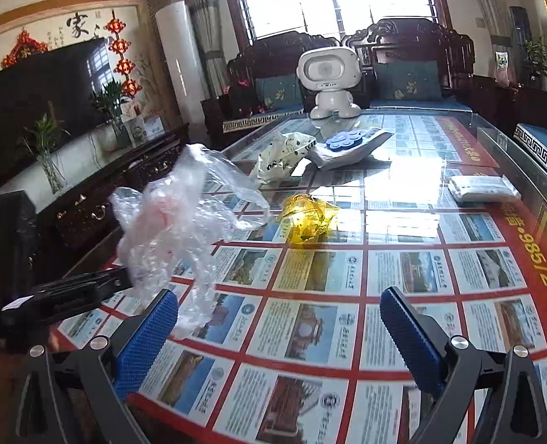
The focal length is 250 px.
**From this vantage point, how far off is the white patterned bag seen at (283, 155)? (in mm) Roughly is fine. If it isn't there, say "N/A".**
Roughly 498 mm

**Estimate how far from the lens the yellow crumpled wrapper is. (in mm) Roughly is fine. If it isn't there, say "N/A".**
Roughly 329 mm

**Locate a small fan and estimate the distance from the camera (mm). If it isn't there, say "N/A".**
N/A

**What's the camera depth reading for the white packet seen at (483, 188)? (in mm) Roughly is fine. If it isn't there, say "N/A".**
Roughly 299 mm

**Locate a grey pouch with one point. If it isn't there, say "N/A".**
(355, 153)

